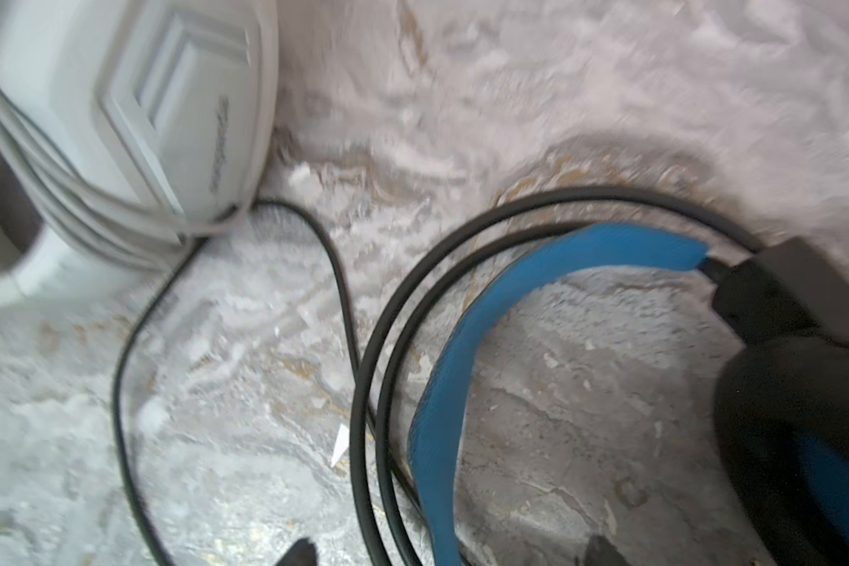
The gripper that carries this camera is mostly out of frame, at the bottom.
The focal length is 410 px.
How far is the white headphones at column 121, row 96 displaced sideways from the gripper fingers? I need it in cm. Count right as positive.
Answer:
-10.3
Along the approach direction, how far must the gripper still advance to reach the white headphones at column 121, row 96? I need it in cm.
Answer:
8.9
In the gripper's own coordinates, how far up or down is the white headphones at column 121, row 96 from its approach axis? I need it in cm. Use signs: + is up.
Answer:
9.1
